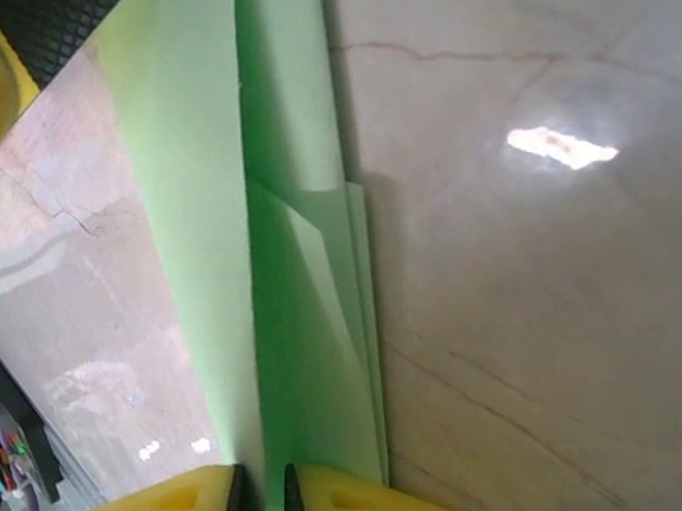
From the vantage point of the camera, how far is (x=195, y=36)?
0.072 m

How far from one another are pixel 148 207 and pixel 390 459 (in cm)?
4.8

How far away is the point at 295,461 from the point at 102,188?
0.060 metres

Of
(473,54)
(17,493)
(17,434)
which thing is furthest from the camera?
(17,493)

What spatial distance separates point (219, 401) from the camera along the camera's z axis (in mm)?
99

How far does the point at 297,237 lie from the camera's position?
0.075 metres

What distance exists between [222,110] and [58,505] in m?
0.354

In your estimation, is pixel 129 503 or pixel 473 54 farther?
pixel 129 503

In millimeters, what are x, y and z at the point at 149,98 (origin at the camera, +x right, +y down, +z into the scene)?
(-25, -20, 83)

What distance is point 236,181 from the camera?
0.078m

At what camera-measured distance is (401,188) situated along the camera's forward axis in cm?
6.2

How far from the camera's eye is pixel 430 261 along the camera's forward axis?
0.207ft

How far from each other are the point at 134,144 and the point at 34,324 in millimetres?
150

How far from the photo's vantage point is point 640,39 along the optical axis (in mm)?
42

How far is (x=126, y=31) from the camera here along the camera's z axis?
8.0 cm

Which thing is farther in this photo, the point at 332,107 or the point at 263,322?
the point at 263,322

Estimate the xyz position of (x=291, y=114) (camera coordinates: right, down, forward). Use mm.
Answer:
(-5, -14, 67)

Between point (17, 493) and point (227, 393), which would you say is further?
point (17, 493)

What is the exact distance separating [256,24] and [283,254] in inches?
1.02

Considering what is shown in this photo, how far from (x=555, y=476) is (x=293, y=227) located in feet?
0.117

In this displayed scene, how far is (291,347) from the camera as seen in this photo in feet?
0.270

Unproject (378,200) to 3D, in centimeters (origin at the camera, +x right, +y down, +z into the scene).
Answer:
(0.3, -0.5, 6.5)

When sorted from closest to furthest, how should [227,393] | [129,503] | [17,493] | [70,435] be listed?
[129,503] < [227,393] < [70,435] < [17,493]
